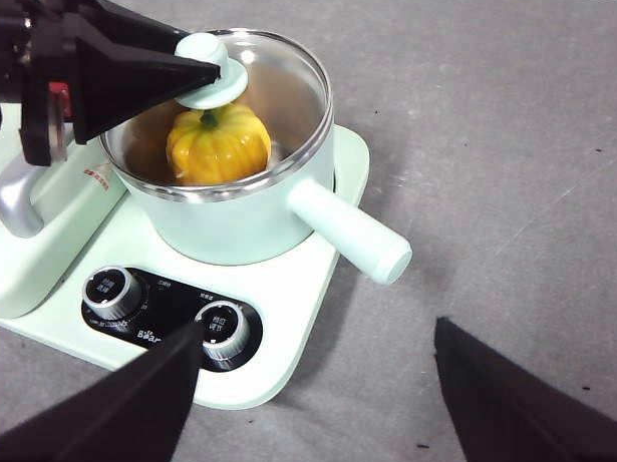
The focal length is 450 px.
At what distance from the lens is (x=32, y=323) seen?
1.061 feet

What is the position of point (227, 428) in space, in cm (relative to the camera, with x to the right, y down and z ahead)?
(-5.8, 14.1, 32.7)

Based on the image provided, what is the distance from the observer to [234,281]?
1.087ft

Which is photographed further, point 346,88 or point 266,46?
point 346,88

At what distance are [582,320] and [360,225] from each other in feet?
0.693

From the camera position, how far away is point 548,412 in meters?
0.075

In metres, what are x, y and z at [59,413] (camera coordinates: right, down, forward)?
(-0.043, 0.031, 0.079)

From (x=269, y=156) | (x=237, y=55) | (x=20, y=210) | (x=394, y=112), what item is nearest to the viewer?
(x=20, y=210)

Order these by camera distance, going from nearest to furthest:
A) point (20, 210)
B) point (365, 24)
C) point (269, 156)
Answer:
1. point (20, 210)
2. point (269, 156)
3. point (365, 24)

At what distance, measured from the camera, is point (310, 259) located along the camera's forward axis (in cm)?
33.7

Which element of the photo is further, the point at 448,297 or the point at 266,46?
the point at 448,297

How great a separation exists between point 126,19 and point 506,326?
0.343 metres

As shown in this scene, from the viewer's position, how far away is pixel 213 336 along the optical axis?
289mm

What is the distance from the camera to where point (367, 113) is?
0.501 metres

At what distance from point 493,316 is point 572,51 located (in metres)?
0.371

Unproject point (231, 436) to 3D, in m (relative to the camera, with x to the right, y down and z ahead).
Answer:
(-0.055, 0.146, 0.324)

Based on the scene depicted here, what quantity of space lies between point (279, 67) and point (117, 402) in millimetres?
299

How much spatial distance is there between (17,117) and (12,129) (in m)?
0.016

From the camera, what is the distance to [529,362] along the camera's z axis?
33.6cm

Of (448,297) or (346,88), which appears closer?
(448,297)

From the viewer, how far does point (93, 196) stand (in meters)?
0.354

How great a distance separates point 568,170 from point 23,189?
1.508 ft

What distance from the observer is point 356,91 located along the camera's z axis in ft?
1.714
